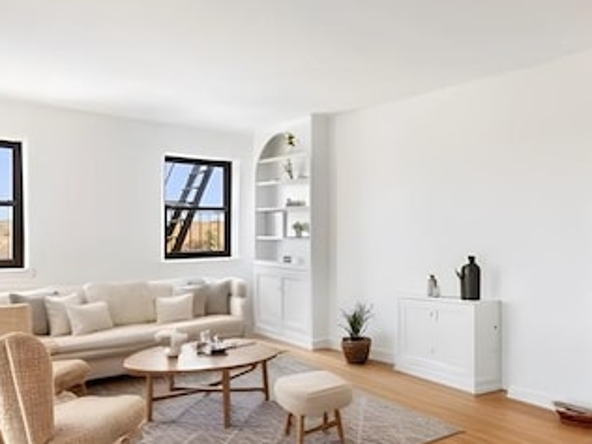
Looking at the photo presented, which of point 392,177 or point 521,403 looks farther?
point 392,177

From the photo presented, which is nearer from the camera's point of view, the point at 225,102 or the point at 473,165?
the point at 473,165

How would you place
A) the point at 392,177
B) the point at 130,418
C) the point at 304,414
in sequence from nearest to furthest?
the point at 130,418, the point at 304,414, the point at 392,177

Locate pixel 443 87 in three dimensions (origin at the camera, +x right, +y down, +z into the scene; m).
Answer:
(1.41, -1.28, 4.84)

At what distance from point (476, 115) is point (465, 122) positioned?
142 mm

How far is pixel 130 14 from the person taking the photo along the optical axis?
3.46 metres

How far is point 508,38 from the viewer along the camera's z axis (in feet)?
11.5

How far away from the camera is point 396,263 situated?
5.40 metres

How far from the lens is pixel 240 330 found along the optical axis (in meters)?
5.86

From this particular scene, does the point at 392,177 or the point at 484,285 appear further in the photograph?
the point at 392,177

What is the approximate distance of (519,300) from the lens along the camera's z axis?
13.5ft

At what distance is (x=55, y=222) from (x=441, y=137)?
4165mm

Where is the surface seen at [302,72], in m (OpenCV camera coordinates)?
(0.10, -1.26, 4.55)

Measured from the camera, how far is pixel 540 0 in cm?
287

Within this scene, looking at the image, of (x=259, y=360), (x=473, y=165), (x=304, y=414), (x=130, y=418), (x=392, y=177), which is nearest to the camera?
(x=130, y=418)

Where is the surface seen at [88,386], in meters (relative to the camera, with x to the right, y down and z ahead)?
(-1.79, 1.49, 5.08)

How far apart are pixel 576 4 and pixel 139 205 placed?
5.23 metres

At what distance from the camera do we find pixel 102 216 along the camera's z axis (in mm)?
6437

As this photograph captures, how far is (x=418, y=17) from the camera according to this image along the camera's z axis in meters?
3.26

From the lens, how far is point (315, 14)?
3.29m

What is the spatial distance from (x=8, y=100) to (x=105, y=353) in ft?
9.05

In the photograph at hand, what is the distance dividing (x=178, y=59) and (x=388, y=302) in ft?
9.94

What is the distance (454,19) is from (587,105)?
4.22 feet
